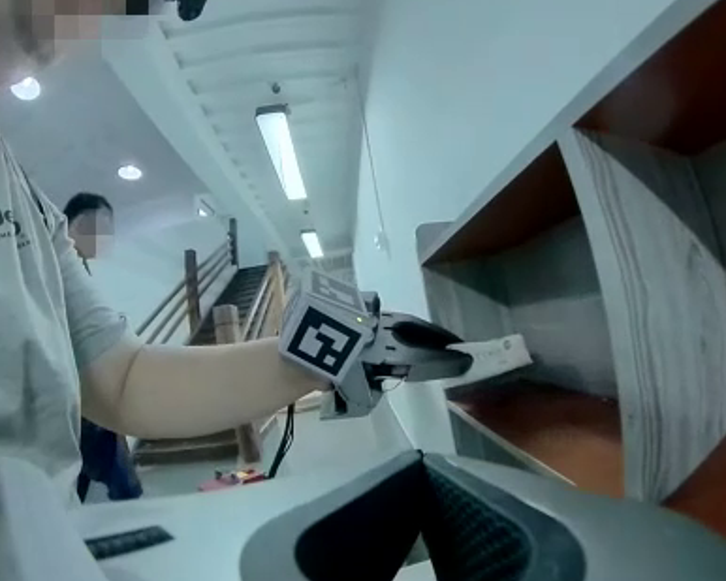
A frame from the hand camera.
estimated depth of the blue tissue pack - Blue tissue pack not visible.
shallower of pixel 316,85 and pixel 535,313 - Pixel 535,313.
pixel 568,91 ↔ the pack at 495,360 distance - 316 mm.
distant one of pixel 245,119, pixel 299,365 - Pixel 245,119.
